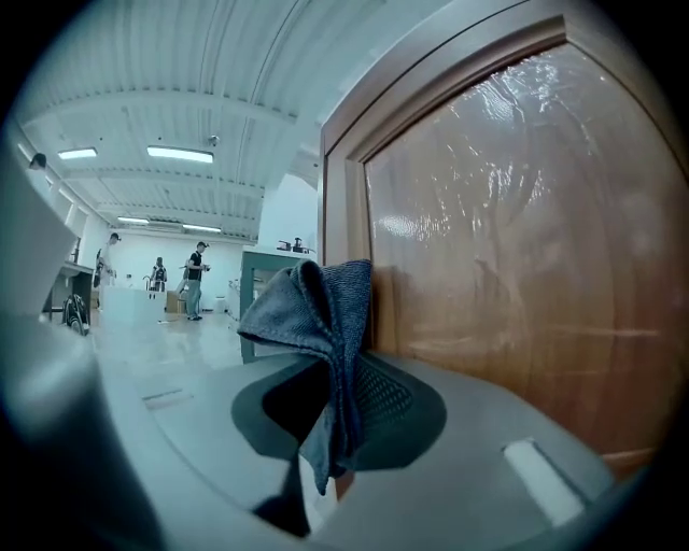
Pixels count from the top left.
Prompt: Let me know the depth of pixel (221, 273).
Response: 4630 millimeters

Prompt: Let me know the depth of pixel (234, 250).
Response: 4945 millimeters

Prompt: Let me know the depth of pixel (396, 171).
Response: 98 millimeters

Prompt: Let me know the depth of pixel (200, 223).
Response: 3913 millimeters

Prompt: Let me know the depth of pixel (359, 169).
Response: 123 millimeters

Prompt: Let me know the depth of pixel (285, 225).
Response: 3434 millimeters

